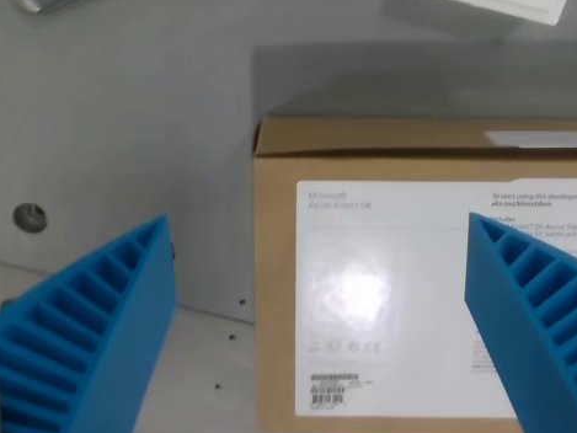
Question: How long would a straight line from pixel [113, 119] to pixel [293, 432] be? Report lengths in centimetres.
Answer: 18.5 centimetres.

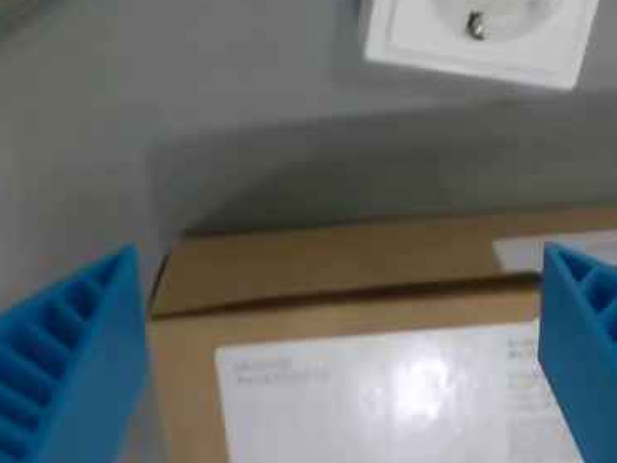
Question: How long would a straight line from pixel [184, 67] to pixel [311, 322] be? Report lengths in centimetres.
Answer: 9.6 centimetres.

